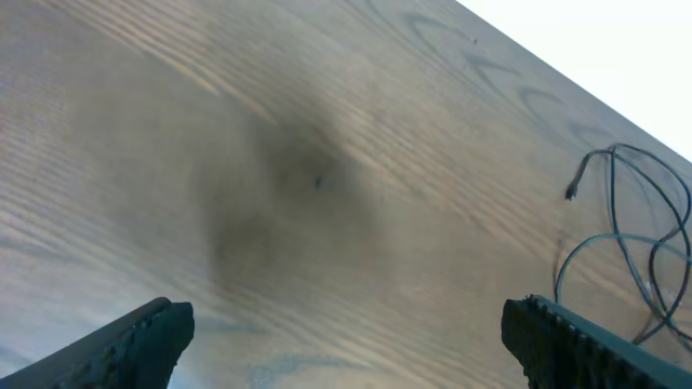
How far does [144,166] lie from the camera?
11.49 inches

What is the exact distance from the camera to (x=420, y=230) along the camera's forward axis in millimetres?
377

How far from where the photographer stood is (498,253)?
0.41 metres

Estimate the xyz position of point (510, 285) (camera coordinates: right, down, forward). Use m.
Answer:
(0.186, 0.104, 0.401)

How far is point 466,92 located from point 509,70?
0.364 feet

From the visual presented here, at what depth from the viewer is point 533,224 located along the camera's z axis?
446 mm

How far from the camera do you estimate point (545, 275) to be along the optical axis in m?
0.43

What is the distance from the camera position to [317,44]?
40.3 cm

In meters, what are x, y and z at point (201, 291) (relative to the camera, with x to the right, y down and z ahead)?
(-0.118, 0.077, 0.280)

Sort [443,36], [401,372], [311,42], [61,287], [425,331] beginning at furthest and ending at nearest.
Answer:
[443,36], [311,42], [425,331], [401,372], [61,287]

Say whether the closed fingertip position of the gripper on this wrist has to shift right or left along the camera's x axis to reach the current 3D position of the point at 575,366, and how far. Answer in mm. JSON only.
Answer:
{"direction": "right", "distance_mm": 47}

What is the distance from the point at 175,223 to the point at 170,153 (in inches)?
2.44

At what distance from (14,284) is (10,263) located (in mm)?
16

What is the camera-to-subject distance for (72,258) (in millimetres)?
254

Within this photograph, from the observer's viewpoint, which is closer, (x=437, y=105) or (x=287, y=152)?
(x=287, y=152)

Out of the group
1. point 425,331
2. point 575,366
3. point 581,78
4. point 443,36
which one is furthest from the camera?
point 581,78

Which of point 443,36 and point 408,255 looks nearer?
point 408,255

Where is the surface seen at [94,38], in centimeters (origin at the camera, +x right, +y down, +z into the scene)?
(-22.6, -14.0, 30.9)

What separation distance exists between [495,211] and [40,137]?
1.486 feet

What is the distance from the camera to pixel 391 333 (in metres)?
0.33

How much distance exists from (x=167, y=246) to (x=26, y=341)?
101mm

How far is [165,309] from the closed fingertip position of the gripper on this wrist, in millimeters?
46

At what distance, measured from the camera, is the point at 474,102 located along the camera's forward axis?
0.48 m

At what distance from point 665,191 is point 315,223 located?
0.63m

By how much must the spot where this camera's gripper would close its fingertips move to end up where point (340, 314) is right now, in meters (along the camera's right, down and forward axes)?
(-0.007, 0.074, 0.221)

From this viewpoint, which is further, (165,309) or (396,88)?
(396,88)

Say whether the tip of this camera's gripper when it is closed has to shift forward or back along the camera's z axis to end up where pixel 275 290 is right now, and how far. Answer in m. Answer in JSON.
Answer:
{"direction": "forward", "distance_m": 0.206}
